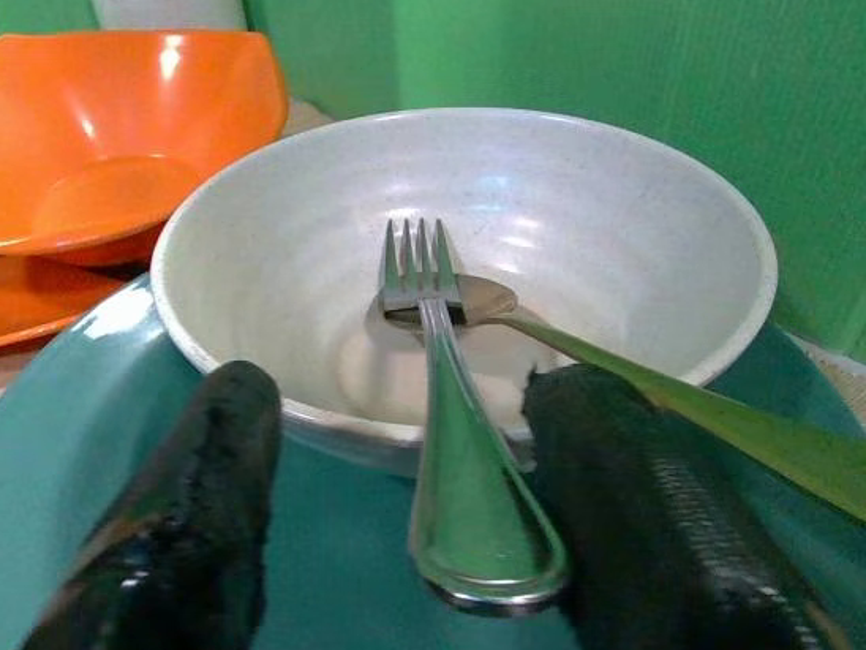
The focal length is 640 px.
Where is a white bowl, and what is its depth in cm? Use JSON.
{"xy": [618, 238], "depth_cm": 18.5}
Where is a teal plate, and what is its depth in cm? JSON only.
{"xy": [357, 649], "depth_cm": 13.5}
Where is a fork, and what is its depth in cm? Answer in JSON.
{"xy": [484, 544], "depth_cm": 8.3}
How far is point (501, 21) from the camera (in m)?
0.25
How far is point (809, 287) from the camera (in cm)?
18.8
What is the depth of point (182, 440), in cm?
7.8
